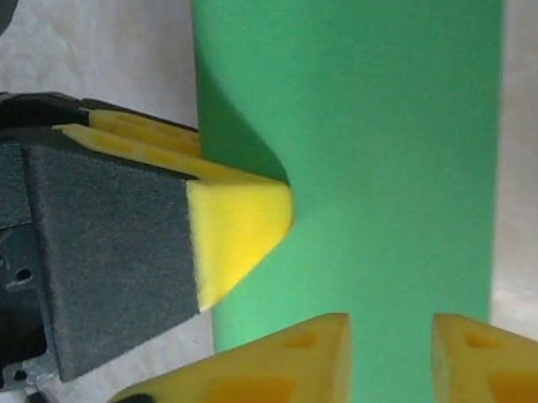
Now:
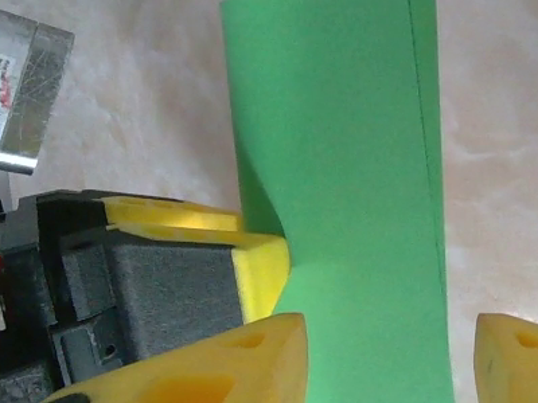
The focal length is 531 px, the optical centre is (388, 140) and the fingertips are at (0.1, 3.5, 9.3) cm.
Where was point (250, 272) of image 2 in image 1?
[213, 212]
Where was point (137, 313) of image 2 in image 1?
[50, 235]
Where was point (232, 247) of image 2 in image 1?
[189, 178]
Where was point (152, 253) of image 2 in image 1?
[76, 164]
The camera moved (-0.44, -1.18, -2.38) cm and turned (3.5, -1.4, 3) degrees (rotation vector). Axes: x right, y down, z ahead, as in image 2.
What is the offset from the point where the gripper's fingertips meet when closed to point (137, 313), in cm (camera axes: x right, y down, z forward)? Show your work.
Match in image 1: (50, 235)
Lens distortion: small
Without the rotation = (50, 235) rotated by (-3.5, 1.4, -3) degrees = (70, 284)
Disparity in x = 70 − 137 = -67 px
Pixels from centre = 70 − 388 = -318 px
Depth = (focal length × move right − pixels from centre × move ahead) / disparity = (531 × (-0.44) − (-318) × (-2.38)) / (-67) = (-233.64 − 756.84) / (-67) = -990.48 / (-67) = 14.8 cm
Right of the camera = (x − centre x) × depth / focal length = (137 − 388) × 14.8 / 531 = -7.0 cm
Down from the camera = (y − centre y) × depth / focal length = (313 − 140) × 14.8 / 531 = 4.8 cm
From the fingertips = (right, down, depth) − fingertips = (-7.0, 4.8, 14.8) − (0.1, 3.5, 9.3) = (-7.1, 1.3, 5.5) cm
Between the fingers? no
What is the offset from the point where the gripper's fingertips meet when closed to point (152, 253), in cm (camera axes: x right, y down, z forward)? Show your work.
Match in image 1: (76, 164)
Lens distortion: small
Without the rotation = (76, 164) rotated by (-3.5, 1.4, -3) degrees = (94, 212)
Disparity in x = 94 − 152 = -58 px
Pixels from centre = 94 − 388 = -294 px
Depth = (focal length × move right − pixels from centre × move ahead) / disparity = (531 × (-0.44) − (-294) × (-2.38)) / (-58) = (-233.64 − 699.72) / (-58) = -933.36 / (-58) = 16.1 cm
Right of the camera = (x − centre x) × depth / focal length = (152 − 388) × 16.1 / 531 = -7.2 cm
Down from the camera = (y − centre y) × depth / focal length = (253 − 140) × 16.1 / 531 = 3.4 cm
From the fingertips = (right, down, depth) − fingertips = (-7.2, 3.4, 16.1) − (0.1, 3.5, 9.3) = (-7.3, -0.1, 6.8) cm
Between the fingers? no
